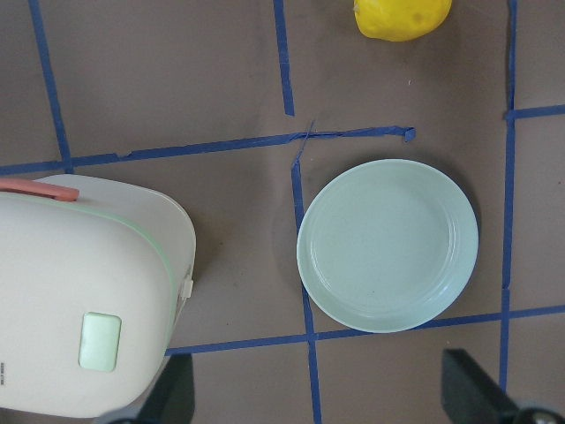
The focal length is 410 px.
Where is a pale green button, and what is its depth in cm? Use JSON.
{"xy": [101, 327], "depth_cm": 28.7}
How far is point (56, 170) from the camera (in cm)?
44.3
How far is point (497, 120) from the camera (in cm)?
44.4
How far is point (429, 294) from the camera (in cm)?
47.8
